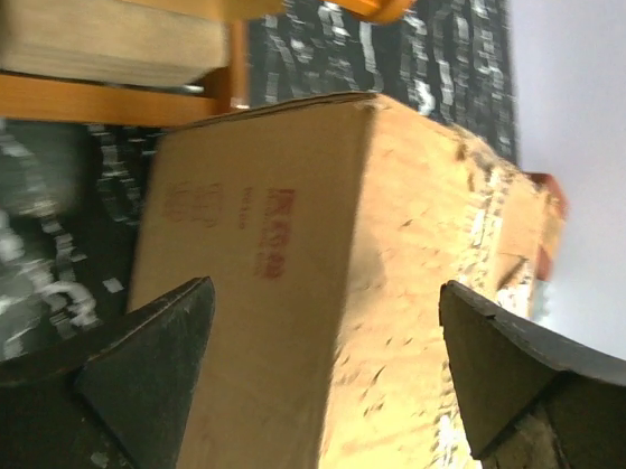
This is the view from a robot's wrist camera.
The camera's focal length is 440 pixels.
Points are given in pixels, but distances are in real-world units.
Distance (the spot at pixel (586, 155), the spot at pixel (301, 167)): 69 cm
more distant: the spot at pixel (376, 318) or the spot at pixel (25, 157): the spot at pixel (25, 157)
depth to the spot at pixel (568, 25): 64 cm
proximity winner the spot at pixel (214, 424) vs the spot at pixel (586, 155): the spot at pixel (214, 424)
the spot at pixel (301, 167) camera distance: 17 cm
